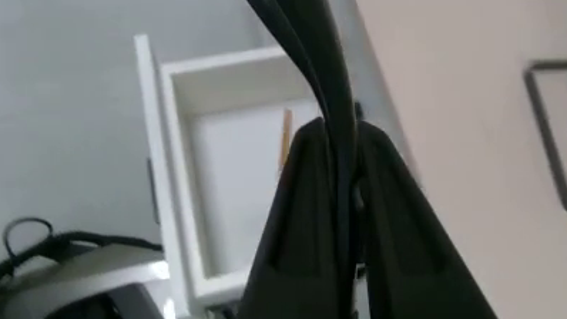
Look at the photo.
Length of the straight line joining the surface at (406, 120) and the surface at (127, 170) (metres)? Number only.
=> 0.921
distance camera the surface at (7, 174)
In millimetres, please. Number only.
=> 1136
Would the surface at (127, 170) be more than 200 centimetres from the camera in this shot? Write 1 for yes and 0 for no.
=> 0
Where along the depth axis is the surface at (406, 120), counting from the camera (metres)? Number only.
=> 0.330
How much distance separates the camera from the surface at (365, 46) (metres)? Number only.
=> 0.363
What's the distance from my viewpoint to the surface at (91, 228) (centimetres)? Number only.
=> 108.3
